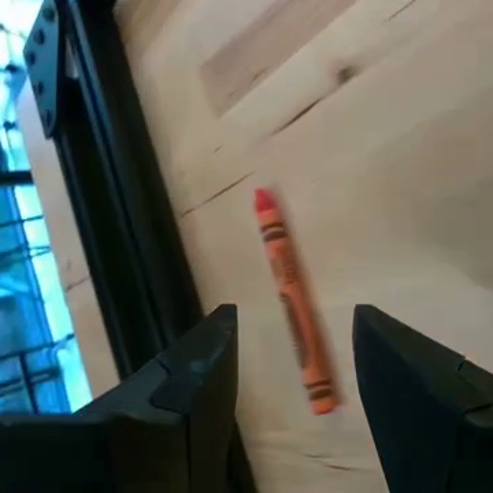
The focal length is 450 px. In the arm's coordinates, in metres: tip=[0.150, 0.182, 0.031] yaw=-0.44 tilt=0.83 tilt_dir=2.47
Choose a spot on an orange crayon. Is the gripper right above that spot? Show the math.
Orange crayon: pixel (277, 240)
Going straight down, the gripper lands at: (391, 295)
Offset right in the image ≈ -0.047 m
Offset up in the image ≈ 0.012 m
Image right, in the arm's axes = (cos(yaw), sin(yaw)) = (cos(-0.44), sin(-0.44)) = (0.905, -0.426)
Image up, in the arm's axes = (-sin(yaw), cos(yaw)) = (0.426, 0.905)
Move = offset right × image right + offset up × image up = -0.047 × (0.905, -0.426) + 0.012 × (0.426, 0.905) = (-0.037, 0.031) m
Goal = tip + move = (0.150, 0.182) + (-0.037, 0.031) = (0.113, 0.213) m
Distance to move = √((-0.037)² + 0.031²) = 0.048 m
Lined up (within 0.02 m)? 0.048 ≥ 0.02, so no
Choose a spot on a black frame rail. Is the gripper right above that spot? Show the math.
Black frame rail: pixel (85, 93)
Going straight down, the gripper lands at: (391, 295)
Offset right in the image ≈ -0.165 m
Offset up in the image ≈ 0.077 m
Image right, in the arm's axes = (cos(yaw), sin(yaw)) = (cos(-0.44), sin(-0.44)) = (0.905, -0.426)
Image up, in the arm's axes = (-sin(yaw), cos(yaw)) = (0.426, 0.905)
Move = offset right × image right + offset up × image up = -0.165 × (0.905, -0.426) + 0.077 × (0.426, 0.905) = (-0.117, 0.140) m
Goal = tip + move = (0.150, 0.182) + (-0.117, 0.140) = (0.033, 0.322) m
Distance to move = √((-0.117)² + 0.140²) = 0.182 m
Lined up (within 0.02 m)? 0.182 ≥ 0.02, so no
